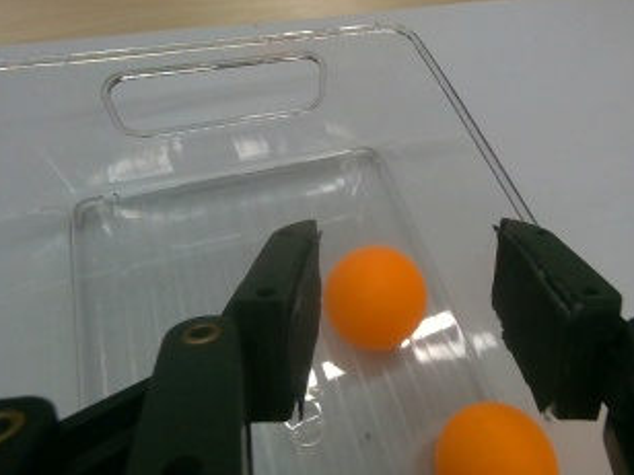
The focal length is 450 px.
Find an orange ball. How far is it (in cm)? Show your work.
Pixel: (375, 284)
Edge pixels: (340, 333), (411, 262)
Size in pixels = √((411 - 340)² + (333 - 262)²) = 100 px
Real size ≈ 3.9 cm
Distance = focal length × real size / size in pixels = 450 × 3.9 / 100 = 17.6 cm
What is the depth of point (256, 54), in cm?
16.9
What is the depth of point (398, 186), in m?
0.239
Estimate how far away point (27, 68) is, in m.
0.146
